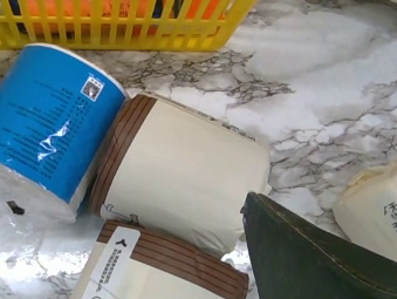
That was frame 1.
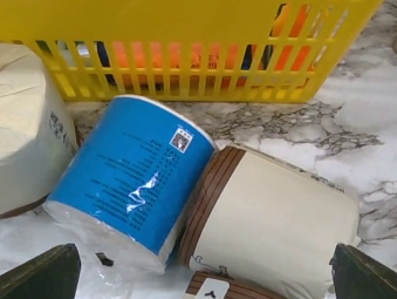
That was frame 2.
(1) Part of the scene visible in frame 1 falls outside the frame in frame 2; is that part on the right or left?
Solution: right
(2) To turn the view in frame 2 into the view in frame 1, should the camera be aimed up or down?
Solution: down
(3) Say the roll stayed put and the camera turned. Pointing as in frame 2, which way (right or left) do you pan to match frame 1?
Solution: right
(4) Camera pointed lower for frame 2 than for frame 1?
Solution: no
